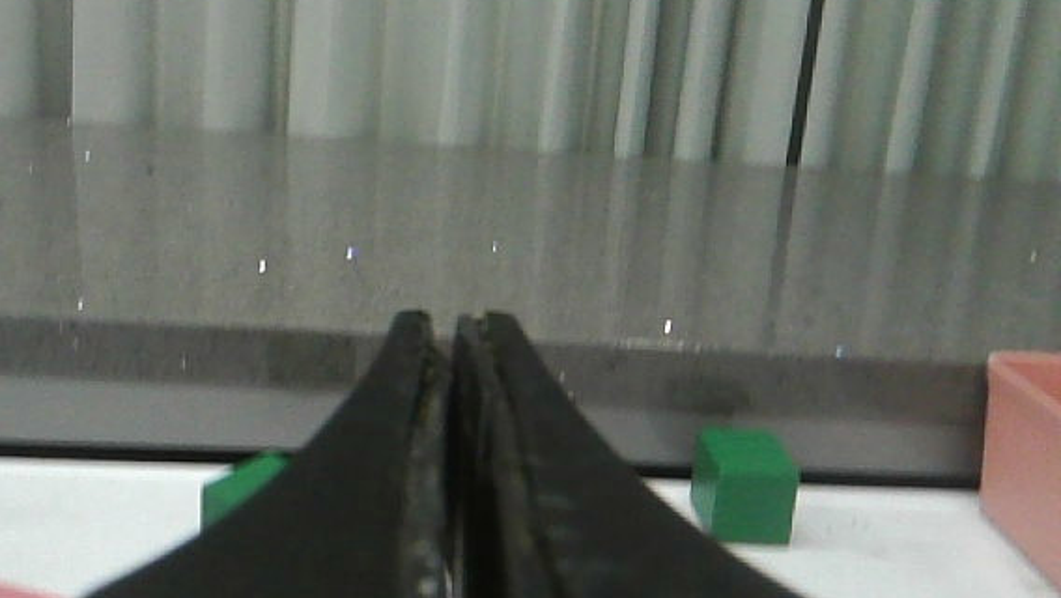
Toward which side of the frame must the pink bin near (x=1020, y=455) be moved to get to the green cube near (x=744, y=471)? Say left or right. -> left
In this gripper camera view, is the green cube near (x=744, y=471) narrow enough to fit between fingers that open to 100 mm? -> yes
